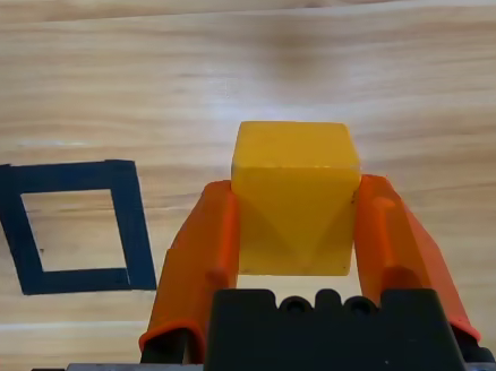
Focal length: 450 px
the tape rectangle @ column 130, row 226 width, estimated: 4 in
